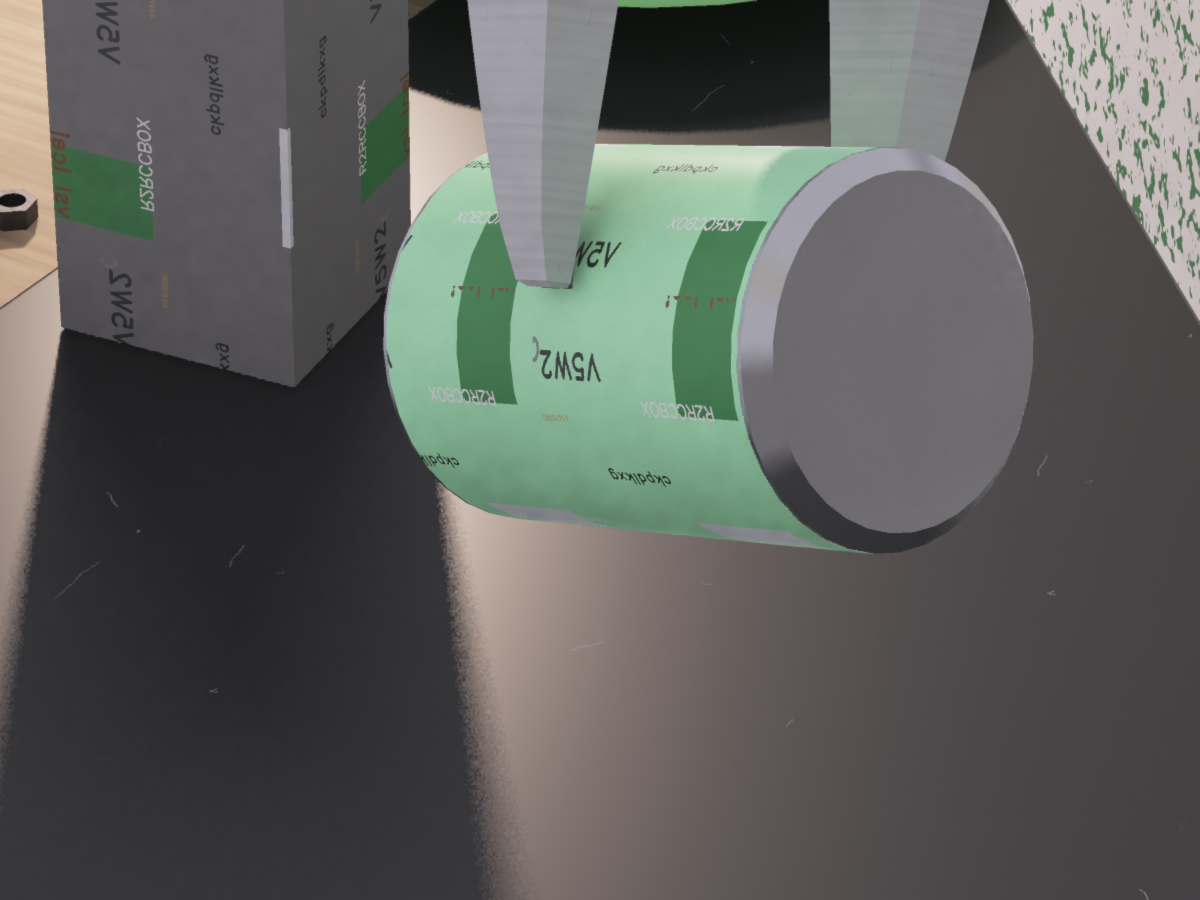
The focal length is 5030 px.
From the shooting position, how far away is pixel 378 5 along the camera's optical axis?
1.398 metres

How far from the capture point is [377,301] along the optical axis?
1.448 meters

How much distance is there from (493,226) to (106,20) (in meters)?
0.440

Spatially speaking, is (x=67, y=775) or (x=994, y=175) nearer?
(x=67, y=775)

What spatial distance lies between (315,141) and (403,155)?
62 mm

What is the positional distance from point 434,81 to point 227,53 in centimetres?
20.6

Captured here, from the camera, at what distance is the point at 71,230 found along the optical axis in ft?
4.636

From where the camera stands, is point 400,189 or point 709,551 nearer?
point 709,551

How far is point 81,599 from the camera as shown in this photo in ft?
4.332

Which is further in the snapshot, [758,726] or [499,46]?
[758,726]

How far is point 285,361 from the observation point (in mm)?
1404

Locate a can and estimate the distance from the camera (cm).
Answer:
[722, 348], 89.4 cm

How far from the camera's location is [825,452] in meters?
0.900

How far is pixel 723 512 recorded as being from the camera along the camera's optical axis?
3.010ft

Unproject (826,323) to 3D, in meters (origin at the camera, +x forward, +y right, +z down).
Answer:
(0.898, 0.040, -0.023)

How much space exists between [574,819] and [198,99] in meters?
0.249

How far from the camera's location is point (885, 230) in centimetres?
90.7

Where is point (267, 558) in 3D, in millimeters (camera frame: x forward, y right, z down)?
(1337, -88, 29)
